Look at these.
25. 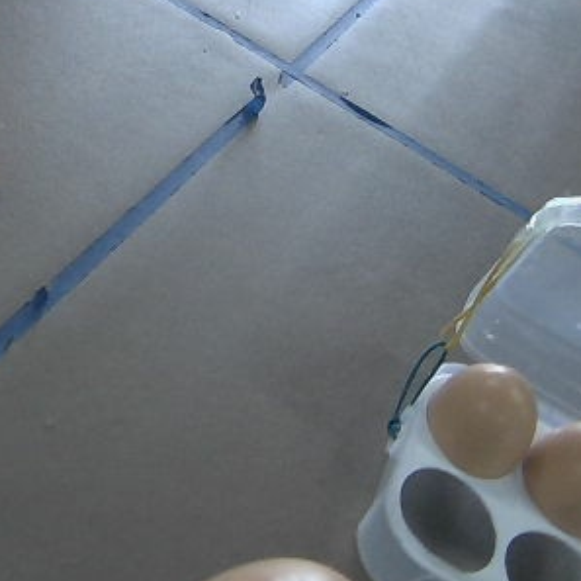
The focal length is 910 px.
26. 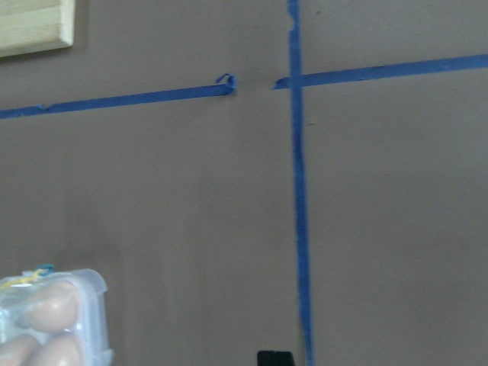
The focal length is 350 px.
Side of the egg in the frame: left.
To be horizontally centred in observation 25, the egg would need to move left.
